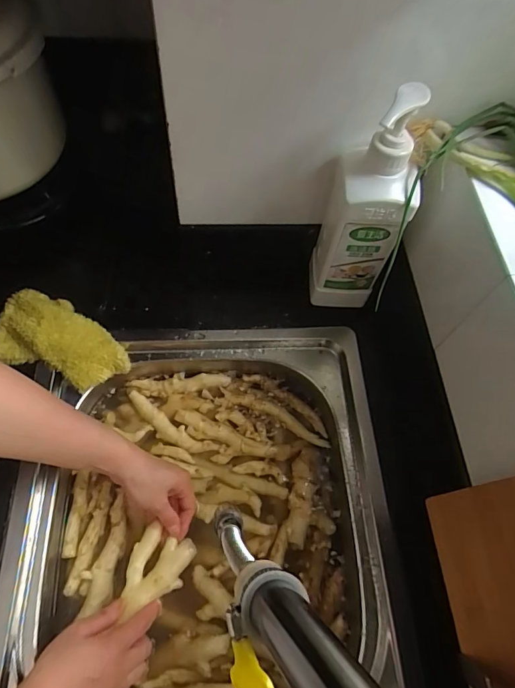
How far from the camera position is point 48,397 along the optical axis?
0.406 meters

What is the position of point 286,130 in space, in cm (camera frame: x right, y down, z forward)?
(2.9, -22.1, 44.0)

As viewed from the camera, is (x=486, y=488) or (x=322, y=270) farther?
(x=322, y=270)

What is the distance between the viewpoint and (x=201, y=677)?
1.509ft

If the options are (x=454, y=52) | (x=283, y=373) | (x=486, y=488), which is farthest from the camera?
(x=283, y=373)

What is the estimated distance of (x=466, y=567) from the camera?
0.350 meters

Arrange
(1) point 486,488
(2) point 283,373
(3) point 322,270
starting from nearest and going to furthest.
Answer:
(1) point 486,488 < (3) point 322,270 < (2) point 283,373

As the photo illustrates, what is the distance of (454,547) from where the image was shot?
14.27 inches

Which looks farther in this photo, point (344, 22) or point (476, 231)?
point (476, 231)

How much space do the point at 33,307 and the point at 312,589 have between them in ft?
1.563

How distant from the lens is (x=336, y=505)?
54.1 centimetres

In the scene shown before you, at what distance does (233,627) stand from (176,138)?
426 millimetres

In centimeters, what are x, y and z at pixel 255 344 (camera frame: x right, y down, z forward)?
(-0.4, 0.1, 57.8)

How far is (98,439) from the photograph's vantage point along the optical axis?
0.434m

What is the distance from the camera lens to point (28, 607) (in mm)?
431

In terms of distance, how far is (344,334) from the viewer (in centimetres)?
59.6

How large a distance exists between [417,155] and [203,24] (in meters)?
0.238

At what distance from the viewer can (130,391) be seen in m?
0.588

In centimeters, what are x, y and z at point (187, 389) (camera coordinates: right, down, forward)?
(-10.0, 6.3, 59.3)

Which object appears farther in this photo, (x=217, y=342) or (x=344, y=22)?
(x=217, y=342)

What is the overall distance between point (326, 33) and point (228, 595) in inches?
22.70

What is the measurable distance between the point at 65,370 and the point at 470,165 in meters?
0.501

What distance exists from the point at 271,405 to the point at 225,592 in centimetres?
23.0
